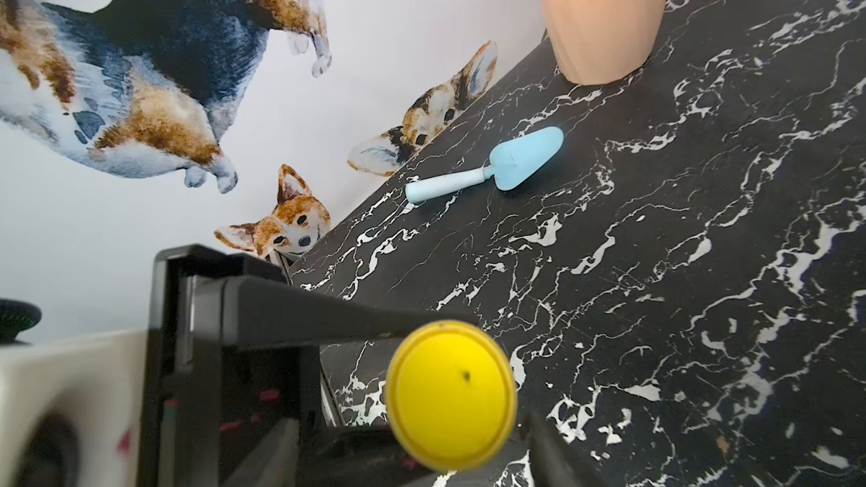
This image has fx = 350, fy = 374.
5.6 centimetres of clearance, enough for the seated yellow lid?
Answer:
yes
